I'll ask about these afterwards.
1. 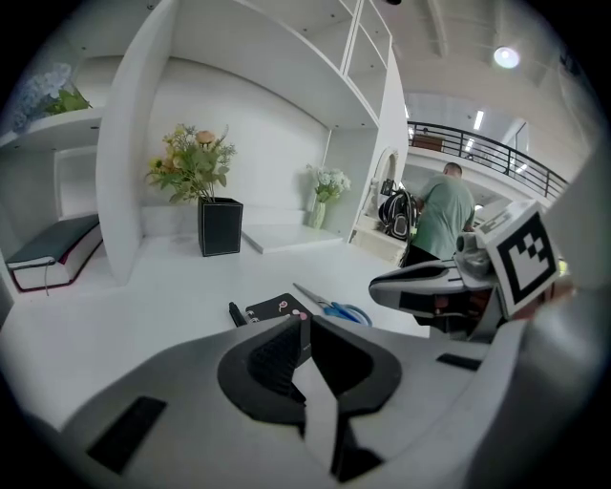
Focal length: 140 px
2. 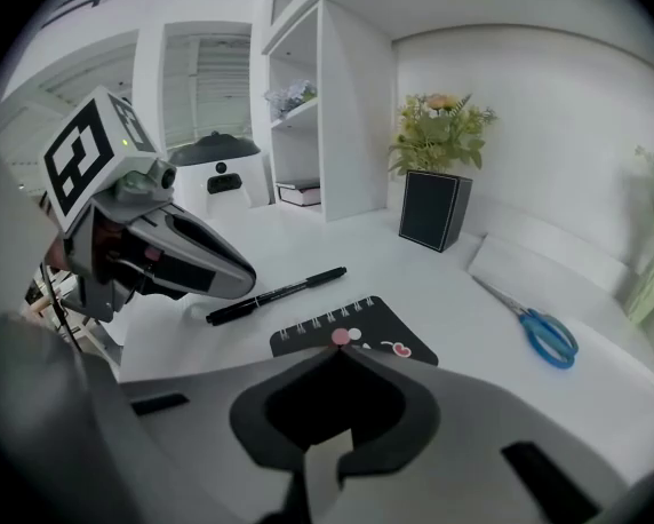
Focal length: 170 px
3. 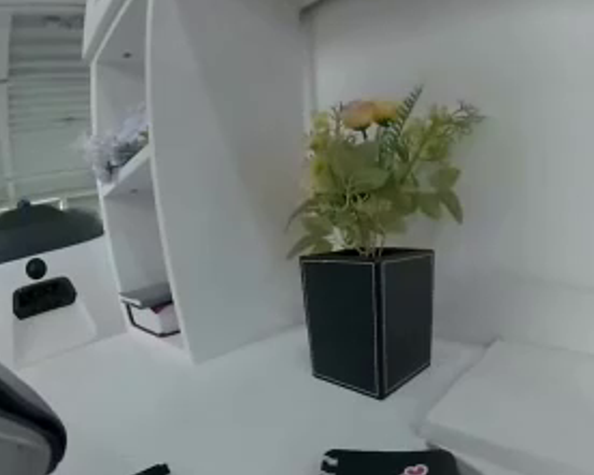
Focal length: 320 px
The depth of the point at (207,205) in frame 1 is 24.4 centimeters.
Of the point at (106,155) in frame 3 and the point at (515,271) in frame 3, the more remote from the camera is the point at (106,155) in frame 3.
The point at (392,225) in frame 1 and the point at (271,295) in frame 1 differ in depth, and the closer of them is the point at (271,295) in frame 1.
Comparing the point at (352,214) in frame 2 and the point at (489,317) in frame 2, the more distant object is the point at (352,214) in frame 2.
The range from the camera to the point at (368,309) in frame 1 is 24.3 centimeters.
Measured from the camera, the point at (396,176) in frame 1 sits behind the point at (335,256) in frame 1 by 105.7 centimeters.
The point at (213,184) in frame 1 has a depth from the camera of 37.7 centimeters.
